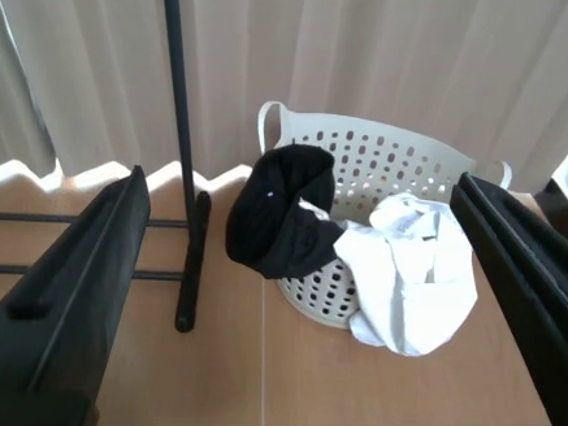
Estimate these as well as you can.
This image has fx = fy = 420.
(1) Which is further off, pixel (x=137, y=87) or pixel (x=219, y=372)?
Solution: Pixel (x=137, y=87)
(2) Is the separation between pixel (x=268, y=218) and the camera under 900 millimetres?
Solution: Yes
(3) Pixel (x=339, y=301) is how far from the camera? Spell it out.
Solution: Eight hundred thirty-seven millimetres
(4) Please identify which of pixel (x=425, y=275) and pixel (x=345, y=300) is nearest the camera.
Solution: Pixel (x=425, y=275)
(5) Depth estimate for pixel (x=456, y=261), please. Spell it out.
Solution: Six hundred seventy-seven millimetres
(6) Next, the distance between pixel (x=339, y=301) and pixel (x=268, y=218). Spell it out.
Solution: Two hundred sixty-three millimetres
(7) Not the pixel distance, the real one: how far is pixel (x=425, y=275) from pixel (x=137, y=87)? Spell it out.
Solution: Seven hundred seventy-one millimetres
